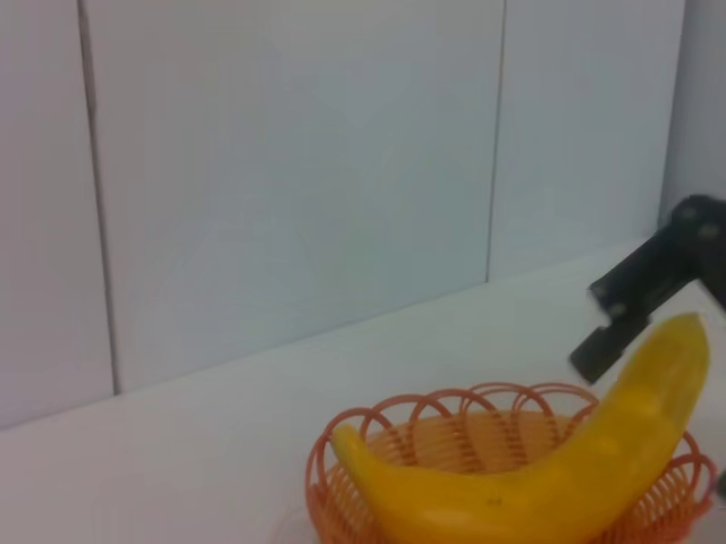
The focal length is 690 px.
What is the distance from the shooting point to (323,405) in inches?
17.37

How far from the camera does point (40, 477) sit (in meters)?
0.362

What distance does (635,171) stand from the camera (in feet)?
2.791

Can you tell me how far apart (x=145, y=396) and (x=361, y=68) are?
0.281m

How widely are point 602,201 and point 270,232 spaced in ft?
1.563

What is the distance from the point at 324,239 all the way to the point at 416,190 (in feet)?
0.348

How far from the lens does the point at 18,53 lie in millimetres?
362

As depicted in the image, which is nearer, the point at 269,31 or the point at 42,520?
the point at 42,520

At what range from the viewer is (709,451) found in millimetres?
396

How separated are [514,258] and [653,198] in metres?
0.297

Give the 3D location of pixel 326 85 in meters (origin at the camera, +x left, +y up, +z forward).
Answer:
(0.021, 0.137, 0.500)

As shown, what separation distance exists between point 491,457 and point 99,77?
0.296 meters

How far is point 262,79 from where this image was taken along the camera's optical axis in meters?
0.463

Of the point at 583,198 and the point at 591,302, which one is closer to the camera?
the point at 591,302

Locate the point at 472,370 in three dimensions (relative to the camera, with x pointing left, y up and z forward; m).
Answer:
(-0.084, -0.068, 0.496)

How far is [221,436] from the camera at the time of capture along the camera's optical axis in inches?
15.84

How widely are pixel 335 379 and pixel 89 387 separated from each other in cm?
15.9

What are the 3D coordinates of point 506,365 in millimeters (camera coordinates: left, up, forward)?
(-110, -66, 505)

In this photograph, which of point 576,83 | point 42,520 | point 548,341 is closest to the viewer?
point 42,520

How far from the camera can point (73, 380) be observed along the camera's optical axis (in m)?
0.429

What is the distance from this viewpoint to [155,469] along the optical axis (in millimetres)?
370

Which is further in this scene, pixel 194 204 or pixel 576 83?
pixel 576 83

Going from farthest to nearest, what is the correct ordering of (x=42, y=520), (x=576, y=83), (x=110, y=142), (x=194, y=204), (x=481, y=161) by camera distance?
(x=576, y=83) → (x=481, y=161) → (x=194, y=204) → (x=110, y=142) → (x=42, y=520)
